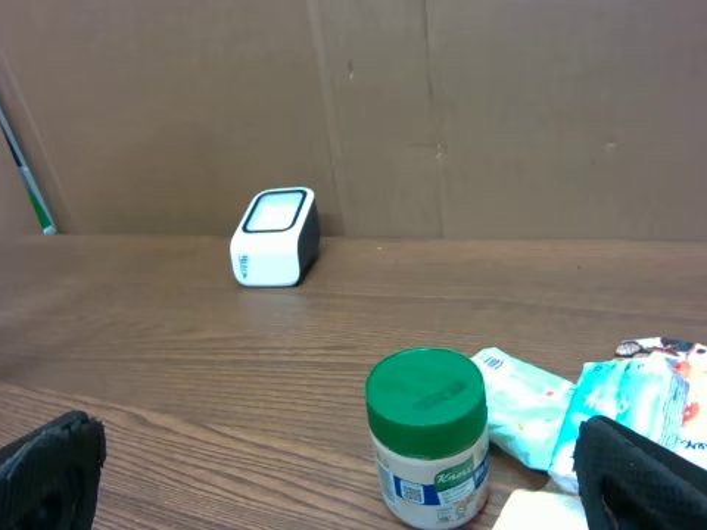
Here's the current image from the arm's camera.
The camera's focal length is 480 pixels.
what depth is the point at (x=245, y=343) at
I'd estimate 478 mm.
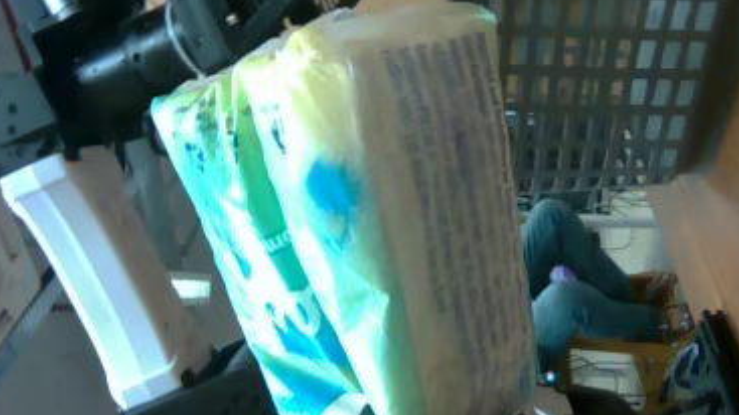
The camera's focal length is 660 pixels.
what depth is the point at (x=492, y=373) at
I'd estimate 81 mm.
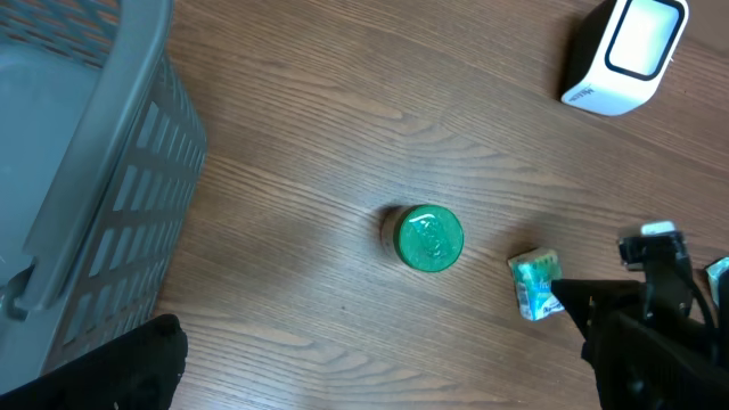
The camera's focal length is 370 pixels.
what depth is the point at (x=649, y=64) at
I'd estimate 416 mm.
